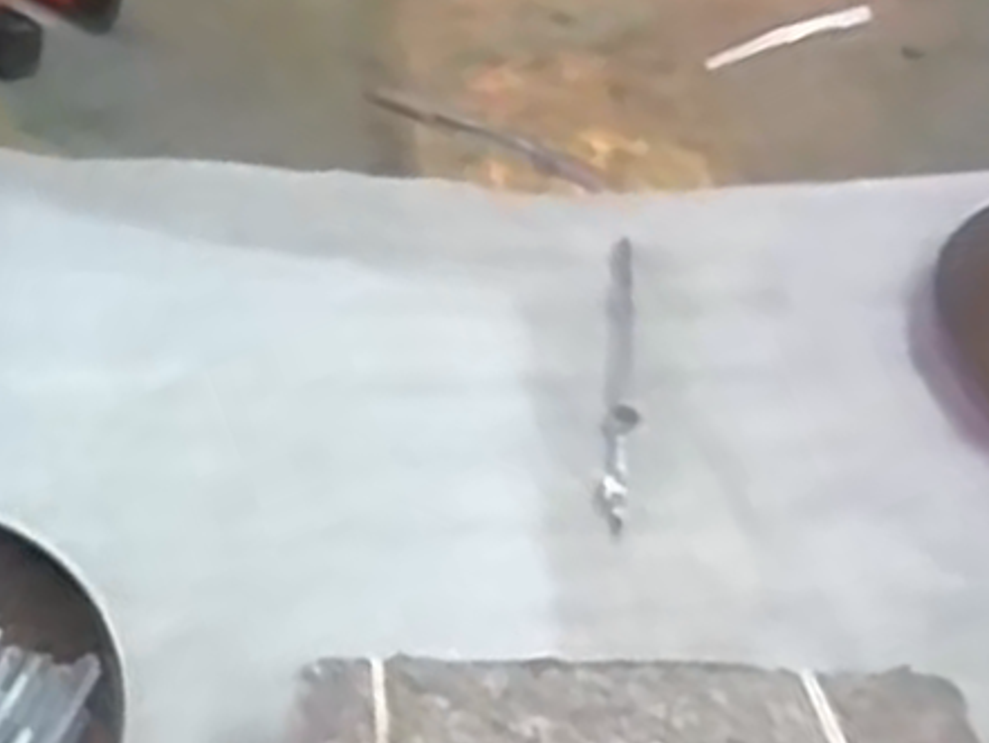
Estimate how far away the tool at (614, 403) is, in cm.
52.3
